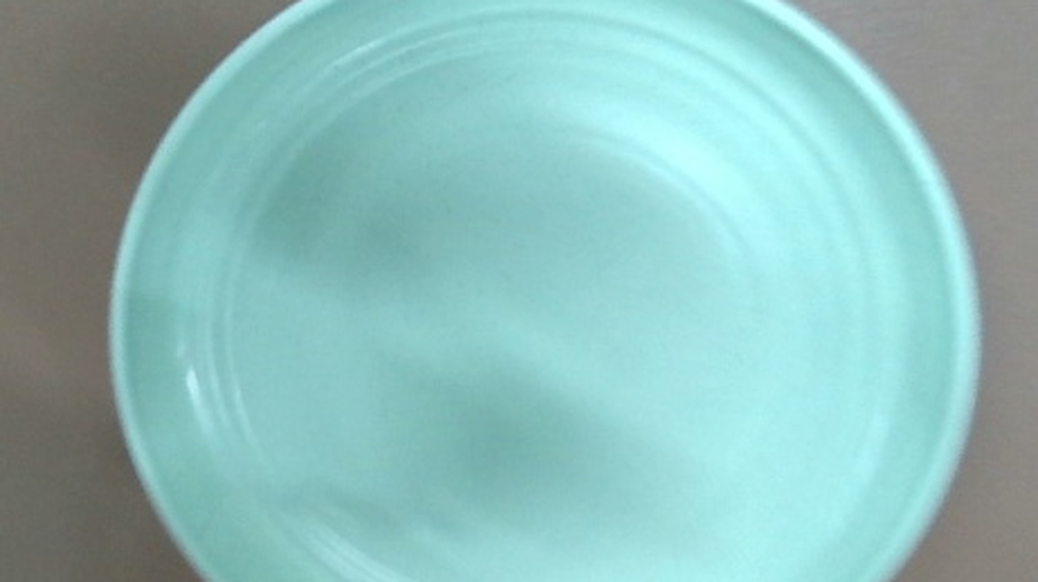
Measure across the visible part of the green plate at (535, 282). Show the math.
Actual size ≈ 19.4 cm
Edge pixels: (131, 210), (965, 439)
Size in the image = √((965 − 131)² + (439 − 210)²) = 865 px
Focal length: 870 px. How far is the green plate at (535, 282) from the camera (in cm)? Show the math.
Distance from the camera = focal length × actual size / size in the image = 870 × 19.4 / 865 = 19.5 cm
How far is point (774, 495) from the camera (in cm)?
22.8
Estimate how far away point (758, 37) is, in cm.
17.5
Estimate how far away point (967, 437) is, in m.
0.227
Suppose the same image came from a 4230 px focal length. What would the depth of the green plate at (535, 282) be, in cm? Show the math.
Distance from the camera = focal length × actual size / size in the image = 4230 × 19.4 / 865 = 94.9 cm
